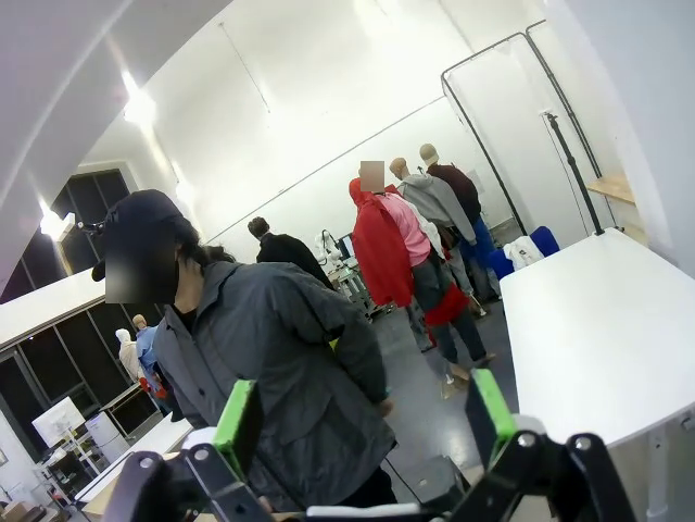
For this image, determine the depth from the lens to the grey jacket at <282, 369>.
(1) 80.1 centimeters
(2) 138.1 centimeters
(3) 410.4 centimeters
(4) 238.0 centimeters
1
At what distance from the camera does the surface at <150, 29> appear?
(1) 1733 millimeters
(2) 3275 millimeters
1
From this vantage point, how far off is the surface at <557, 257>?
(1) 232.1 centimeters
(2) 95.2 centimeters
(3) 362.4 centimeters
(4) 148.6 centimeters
4
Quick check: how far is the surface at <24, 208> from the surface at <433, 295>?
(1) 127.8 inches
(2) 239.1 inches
1
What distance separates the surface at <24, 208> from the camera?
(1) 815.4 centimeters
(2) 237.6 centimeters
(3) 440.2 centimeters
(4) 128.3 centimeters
2
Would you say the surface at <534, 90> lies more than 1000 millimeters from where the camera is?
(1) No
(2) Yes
2
